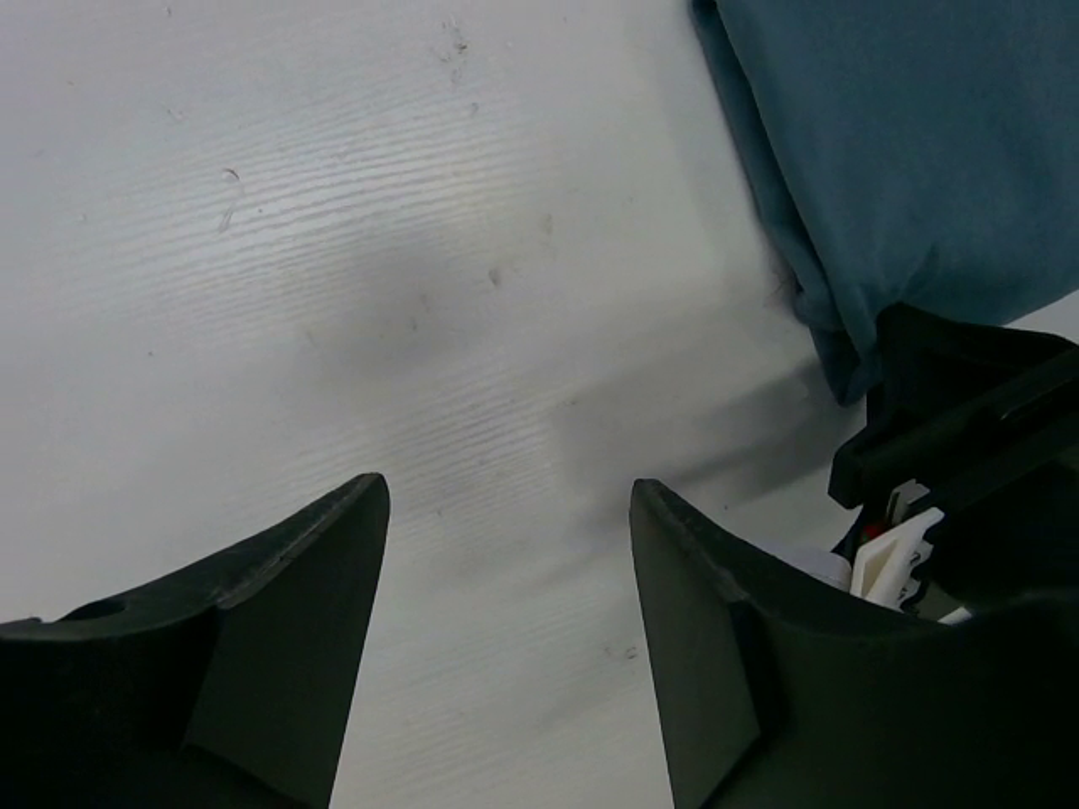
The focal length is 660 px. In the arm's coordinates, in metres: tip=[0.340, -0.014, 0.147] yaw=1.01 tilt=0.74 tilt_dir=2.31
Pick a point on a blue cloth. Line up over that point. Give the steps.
Blue cloth: at (904, 130)
Spot straight below the gripper: (446, 404)
Gap right in the picture ≈ 0.185 m
Gap up in the picture ≈ 0.113 m
Picture right, in the arm's axes = (cos(yaw), sin(yaw)) = (cos(1.01), sin(1.01)) = (0.532, 0.847)
Picture up, in the arm's axes = (-sin(yaw), cos(yaw)) = (-0.847, 0.532)
Move = gap right × picture right + gap up × picture up = 0.185 × (0.532, 0.847) + 0.113 × (-0.847, 0.532) = (0.003, 0.217) m
Target = tip + move = (0.340, -0.014) + (0.003, 0.217) = (0.343, 0.203) m
Distance to move = √(0.003² + 0.217²) = 0.217 m
Lined up to begin with (within 0.02 m)? 0.217 ≥ 0.02, so no
